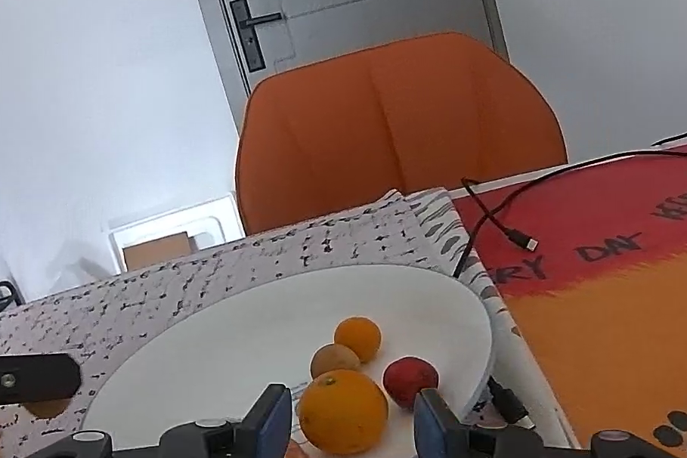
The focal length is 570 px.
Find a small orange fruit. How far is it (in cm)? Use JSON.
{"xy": [344, 407], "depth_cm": 22.7}
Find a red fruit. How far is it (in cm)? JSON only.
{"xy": [399, 384], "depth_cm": 24.5}
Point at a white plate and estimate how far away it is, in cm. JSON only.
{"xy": [214, 363], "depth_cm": 32.1}
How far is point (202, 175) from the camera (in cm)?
177.2
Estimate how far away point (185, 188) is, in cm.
178.2
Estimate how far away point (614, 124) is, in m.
1.120
